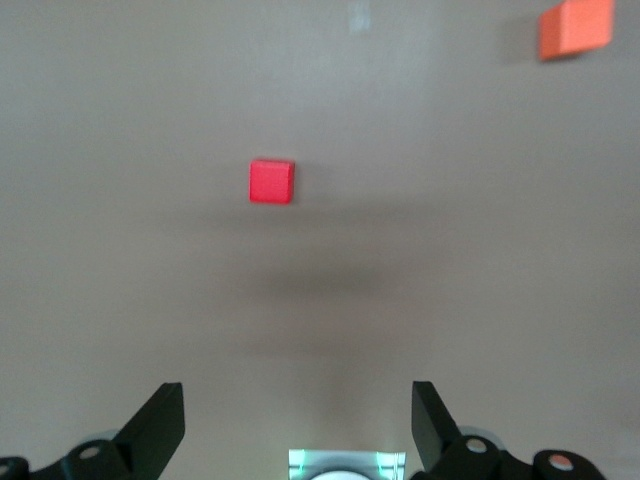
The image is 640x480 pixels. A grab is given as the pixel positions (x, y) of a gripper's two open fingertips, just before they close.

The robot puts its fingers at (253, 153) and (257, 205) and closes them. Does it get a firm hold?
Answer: Yes

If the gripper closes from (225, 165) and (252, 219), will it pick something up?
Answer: No

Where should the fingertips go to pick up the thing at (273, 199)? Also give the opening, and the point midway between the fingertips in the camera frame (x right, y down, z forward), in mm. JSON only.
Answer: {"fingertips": [[245, 178], [300, 181]], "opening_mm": 69, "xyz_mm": [-62, -80, 484]}

